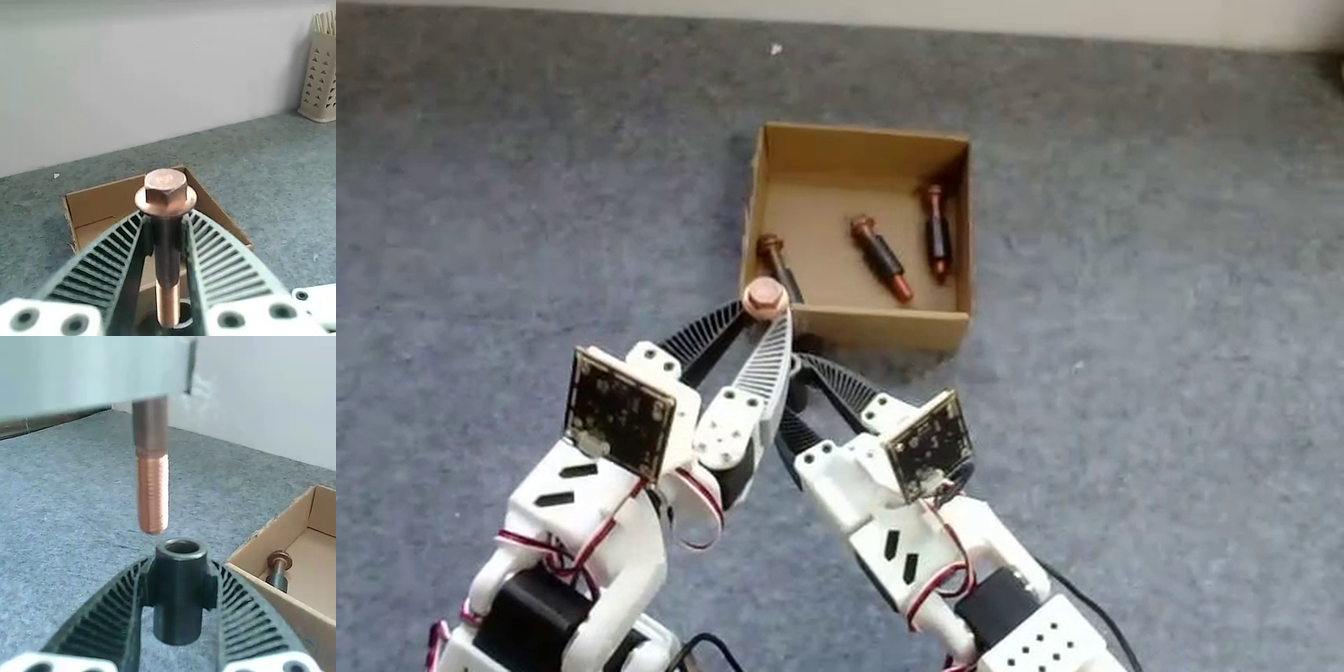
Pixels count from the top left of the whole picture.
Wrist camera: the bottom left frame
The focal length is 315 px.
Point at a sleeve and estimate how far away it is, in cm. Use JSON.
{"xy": [179, 595], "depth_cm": 11.2}
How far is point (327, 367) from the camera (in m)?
0.405
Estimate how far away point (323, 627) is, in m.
0.185
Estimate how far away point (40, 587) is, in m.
0.281
